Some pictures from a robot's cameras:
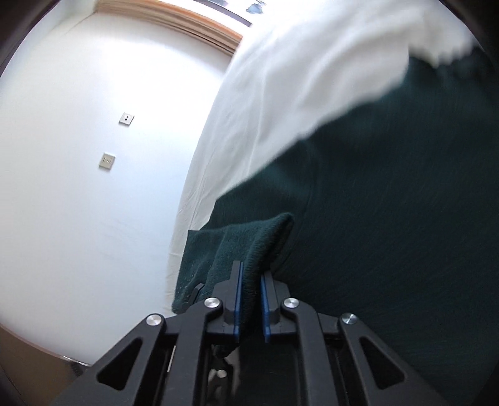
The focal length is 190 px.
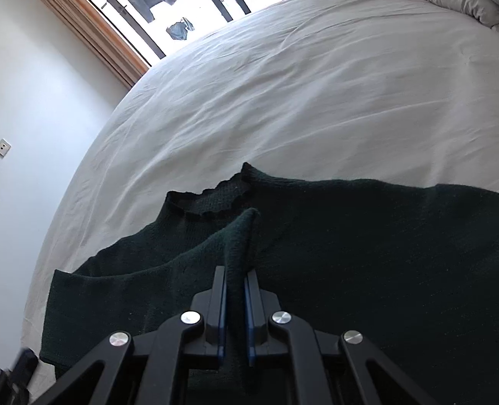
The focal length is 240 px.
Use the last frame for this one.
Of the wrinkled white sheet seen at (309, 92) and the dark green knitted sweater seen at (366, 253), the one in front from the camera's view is the dark green knitted sweater.
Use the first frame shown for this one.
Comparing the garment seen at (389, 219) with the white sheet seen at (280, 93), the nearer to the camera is the garment.
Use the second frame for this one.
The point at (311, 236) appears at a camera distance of 174 millimeters.
